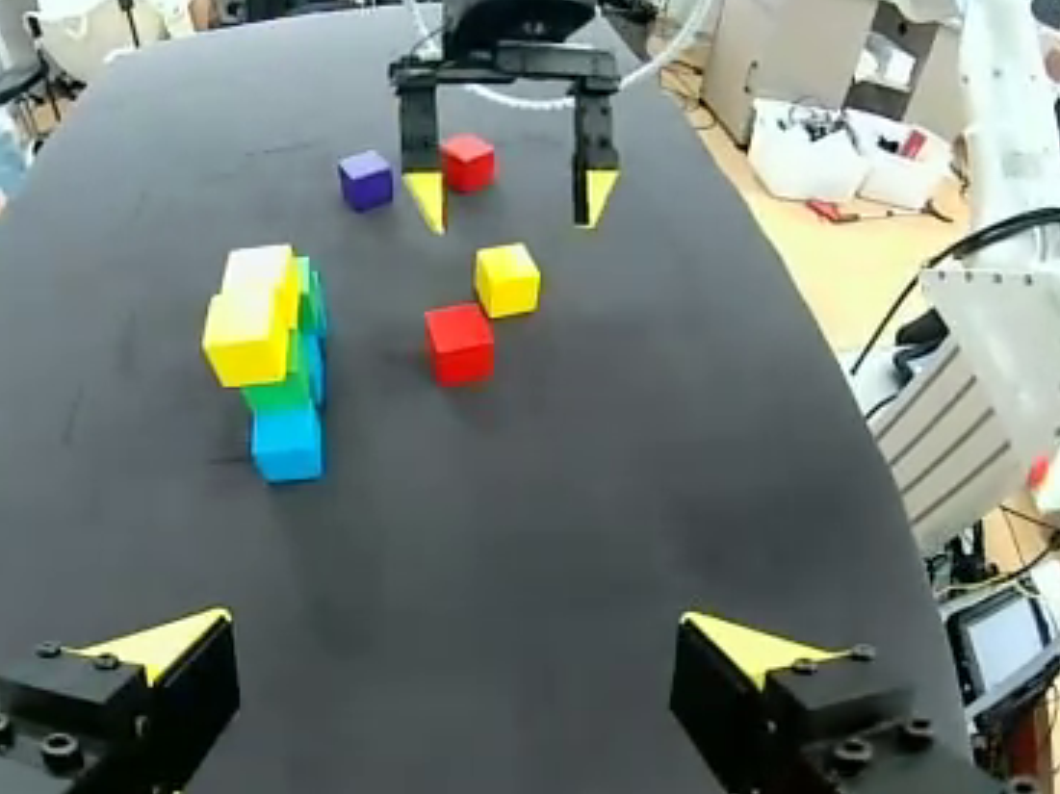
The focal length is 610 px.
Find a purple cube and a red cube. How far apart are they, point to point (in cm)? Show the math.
Purple cube: pixel (362, 171), depth ≈ 41.3 cm
Red cube: pixel (460, 330), depth ≈ 32.8 cm
Difference across the image ≈ 14.4 cm
Depth difference = 41.3 - 32.8 = 8.5 cm
Total distance = √(difference across the image² + depth difference²) = √(14.4² + 8.5²) = 16.7 cm
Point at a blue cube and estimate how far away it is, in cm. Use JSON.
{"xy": [287, 437], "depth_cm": 28.7}
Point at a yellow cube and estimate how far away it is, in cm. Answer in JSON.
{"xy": [246, 342], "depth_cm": 25.0}
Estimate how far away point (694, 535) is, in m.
0.29
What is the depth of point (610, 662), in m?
0.26
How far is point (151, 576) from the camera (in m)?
0.28
